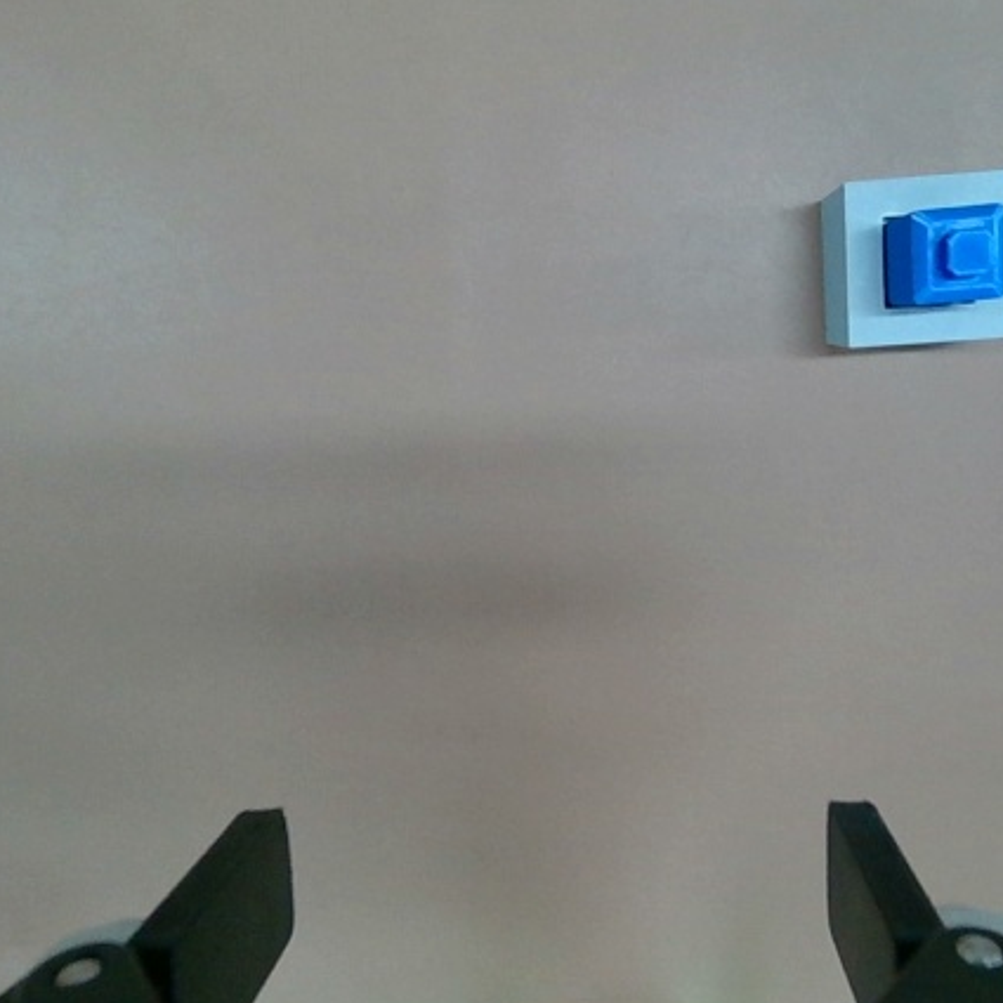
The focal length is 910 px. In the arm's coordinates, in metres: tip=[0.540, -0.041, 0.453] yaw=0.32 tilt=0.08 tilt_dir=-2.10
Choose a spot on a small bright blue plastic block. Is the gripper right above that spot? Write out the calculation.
Small bright blue plastic block: pixel (940, 260)
Where the gripper would land: (653, 444)
Gap right in the picture ≈ 0.153 m
Gap up in the picture ≈ 0.107 m
Picture right, in the arm's axes = (cos(yaw), sin(yaw)) = (cos(0.32), sin(0.32)) = (0.949, 0.315)
Picture up, in the arm's axes = (-sin(yaw), cos(yaw)) = (-0.315, 0.949)
Move = gap right * picture right + gap up * picture up = 0.153 * (0.949, 0.315) + 0.107 * (-0.315, 0.949) = (0.111, 0.150) m
Goal = tip + move = (0.540, -0.041) + (0.111, 0.150) = (0.651, 0.109) m
Distance to move = sqrt(0.111^2 + 0.150^2) = 0.187 m
Lined up (within 0.02 m)? 0.187 >= 0.02, so no
